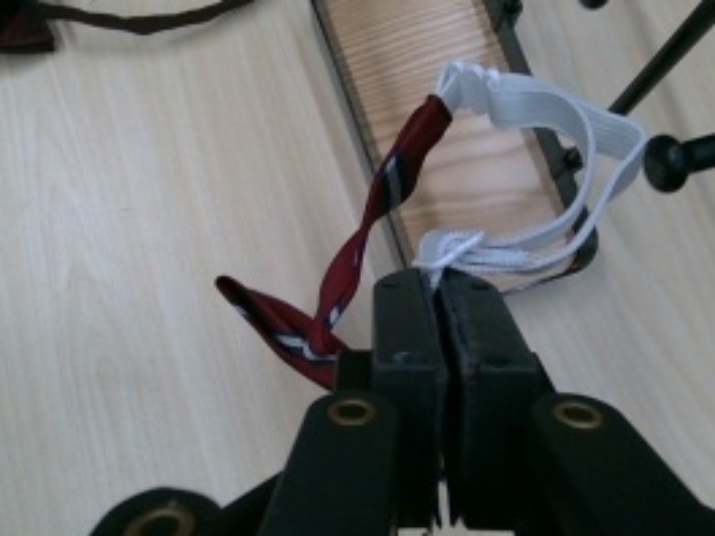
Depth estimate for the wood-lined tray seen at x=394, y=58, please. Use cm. 32.5 centimetres
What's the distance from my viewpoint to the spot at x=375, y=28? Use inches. 12.9 inches
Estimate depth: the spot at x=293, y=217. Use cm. 31.8 centimetres
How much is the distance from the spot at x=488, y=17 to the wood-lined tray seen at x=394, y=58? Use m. 0.059 metres
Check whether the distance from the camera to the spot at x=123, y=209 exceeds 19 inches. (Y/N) N
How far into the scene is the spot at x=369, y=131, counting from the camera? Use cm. 31.8 centimetres
